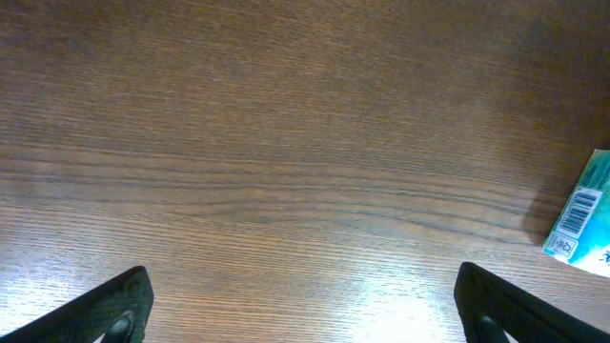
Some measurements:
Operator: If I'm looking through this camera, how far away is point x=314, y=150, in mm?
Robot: 182 mm
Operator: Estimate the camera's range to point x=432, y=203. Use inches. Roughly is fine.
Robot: 8 in
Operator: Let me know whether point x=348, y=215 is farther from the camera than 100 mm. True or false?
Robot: True
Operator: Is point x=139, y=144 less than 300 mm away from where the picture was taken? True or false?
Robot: True
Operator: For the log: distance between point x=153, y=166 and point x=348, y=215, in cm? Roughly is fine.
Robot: 12 cm
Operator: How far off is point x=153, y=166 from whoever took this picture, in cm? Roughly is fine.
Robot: 17 cm
